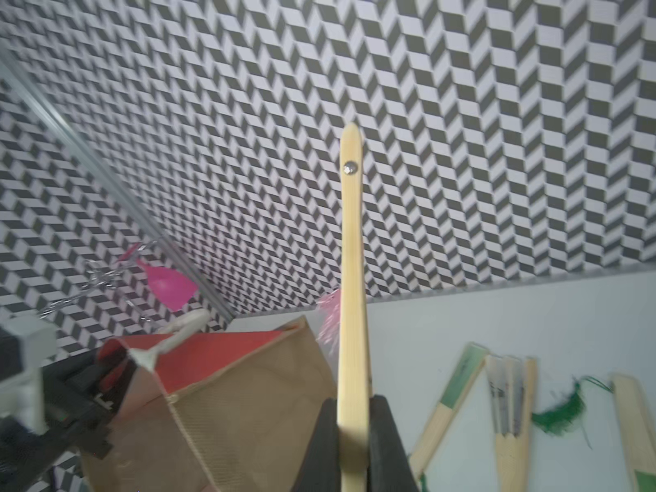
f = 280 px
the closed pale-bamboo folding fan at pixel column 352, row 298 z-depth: 0.097 m
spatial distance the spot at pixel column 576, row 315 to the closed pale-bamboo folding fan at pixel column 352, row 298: 0.531 m
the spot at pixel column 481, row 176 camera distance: 0.429 m
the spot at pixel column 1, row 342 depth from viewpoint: 0.185 m
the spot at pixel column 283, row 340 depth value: 0.366 m
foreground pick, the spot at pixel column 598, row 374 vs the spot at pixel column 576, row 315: The spot at pixel column 598, row 374
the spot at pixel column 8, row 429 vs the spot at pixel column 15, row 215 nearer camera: The spot at pixel column 8, row 429
